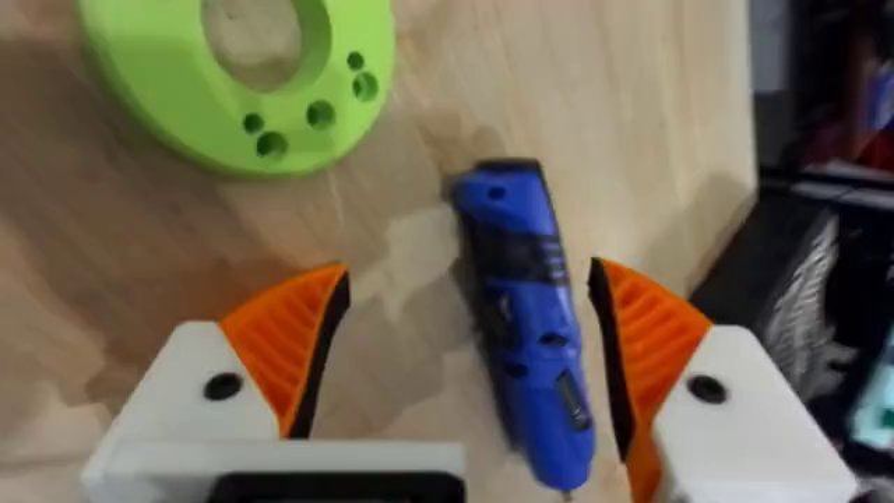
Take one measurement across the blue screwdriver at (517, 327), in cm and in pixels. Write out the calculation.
Physical span ≈ 5.2 cm
Opposite edges: (480, 336), (576, 315)
Span in pixels = √((576 − 480)² + (336 − 315)²) = 98 px
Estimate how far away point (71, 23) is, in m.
0.133
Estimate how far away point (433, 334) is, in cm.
24.8
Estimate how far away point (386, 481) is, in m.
0.104
